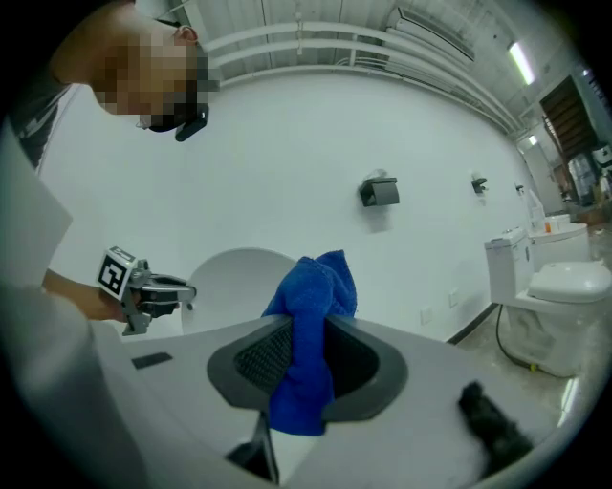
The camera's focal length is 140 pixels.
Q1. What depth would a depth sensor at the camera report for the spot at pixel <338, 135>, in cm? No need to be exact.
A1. Around 76 centimeters.

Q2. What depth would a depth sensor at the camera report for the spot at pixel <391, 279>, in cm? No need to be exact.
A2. Around 65 centimeters.

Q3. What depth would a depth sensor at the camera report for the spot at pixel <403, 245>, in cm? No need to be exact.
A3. Around 68 centimeters.

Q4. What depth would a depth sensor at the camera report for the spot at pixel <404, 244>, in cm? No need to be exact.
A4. Around 68 centimeters.

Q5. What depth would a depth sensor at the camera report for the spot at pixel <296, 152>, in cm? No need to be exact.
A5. Around 73 centimeters.

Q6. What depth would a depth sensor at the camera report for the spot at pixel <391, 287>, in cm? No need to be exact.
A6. Around 65 centimeters.

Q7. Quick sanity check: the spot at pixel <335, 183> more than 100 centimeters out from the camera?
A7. No.

